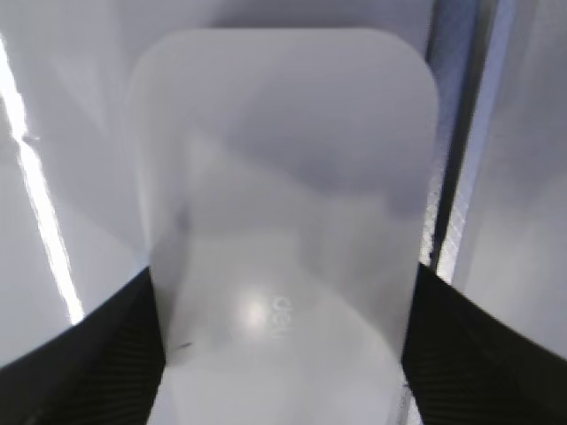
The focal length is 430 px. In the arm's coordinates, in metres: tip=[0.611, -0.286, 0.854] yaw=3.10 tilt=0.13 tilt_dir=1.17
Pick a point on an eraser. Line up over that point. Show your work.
Eraser: pixel (284, 204)
Spot straight below the gripper: (281, 287)
Offset right in the picture ~ 0.001 m
Offset up in the picture ~ 0.035 m
Picture right, in the arm's axes = (cos(yaw), sin(yaw)) = (cos(3.10), sin(3.10)) = (-0.999, 0.042)
Picture up, in the arm's axes = (-sin(yaw), cos(yaw)) = (-0.042, -0.999)
Move = offset right * picture right + offset up * picture up = 0.001 * (-0.999, 0.042) + 0.035 * (-0.042, -0.999) = (-0.002, -0.035) m
Goal = tip + move = (0.611, -0.286) + (-0.002, -0.035) = (0.609, -0.321) m
Length of the move = sqrt((-0.002)**2 + (-0.035)**2) = 0.035 m
Lined up before the move (within 0.02 m)? 0.035 >= 0.02, so no
